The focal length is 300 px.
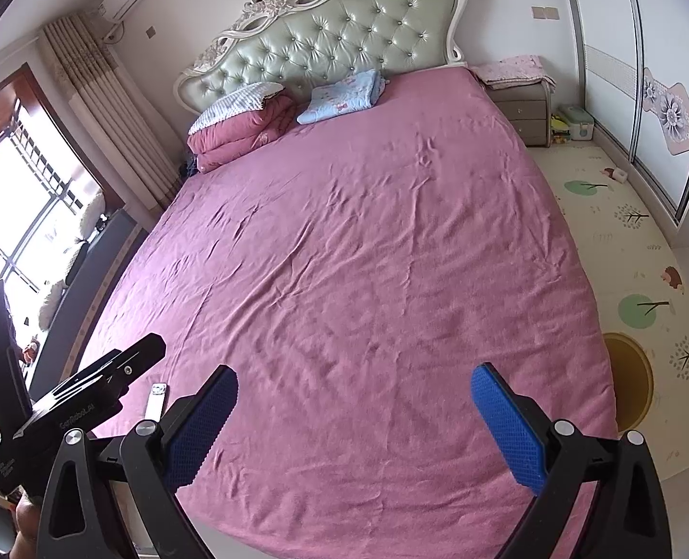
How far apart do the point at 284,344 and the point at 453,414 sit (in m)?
0.38

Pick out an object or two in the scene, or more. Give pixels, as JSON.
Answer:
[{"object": "window", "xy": [24, 212]}]

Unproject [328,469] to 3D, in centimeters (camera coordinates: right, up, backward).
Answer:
(-2.9, -31.5, -41.7)

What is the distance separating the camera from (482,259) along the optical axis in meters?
0.55

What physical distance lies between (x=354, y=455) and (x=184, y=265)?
3.126 ft

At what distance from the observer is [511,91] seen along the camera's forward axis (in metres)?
1.21

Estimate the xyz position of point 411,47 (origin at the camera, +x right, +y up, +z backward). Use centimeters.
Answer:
(38.8, 139.2, -132.4)

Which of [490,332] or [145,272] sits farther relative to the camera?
[145,272]

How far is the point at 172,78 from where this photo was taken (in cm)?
166.3

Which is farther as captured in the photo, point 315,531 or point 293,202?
point 293,202

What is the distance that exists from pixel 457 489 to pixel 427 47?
1.98 meters

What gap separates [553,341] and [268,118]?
1.66 metres

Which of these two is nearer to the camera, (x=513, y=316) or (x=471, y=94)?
(x=513, y=316)

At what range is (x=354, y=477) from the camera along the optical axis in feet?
1.29

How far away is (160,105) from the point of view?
1853 mm

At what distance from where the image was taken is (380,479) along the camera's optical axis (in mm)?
377

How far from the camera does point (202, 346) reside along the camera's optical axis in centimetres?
71.3

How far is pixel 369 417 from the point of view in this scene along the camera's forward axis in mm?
450
